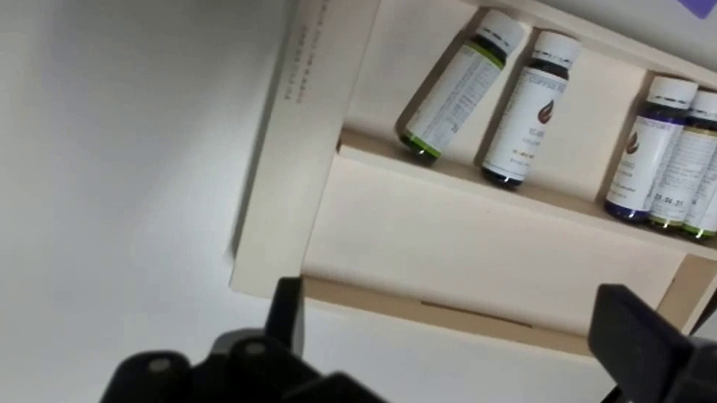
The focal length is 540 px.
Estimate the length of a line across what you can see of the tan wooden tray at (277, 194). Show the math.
True size ~ 19.0 cm
Edges: (489, 336), (563, 11)
Size in the image = sqrt((563 - 489)**2 + (336 - 11)**2) = 333 px
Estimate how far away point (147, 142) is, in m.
0.285
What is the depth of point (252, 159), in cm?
29.6
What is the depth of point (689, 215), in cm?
31.8
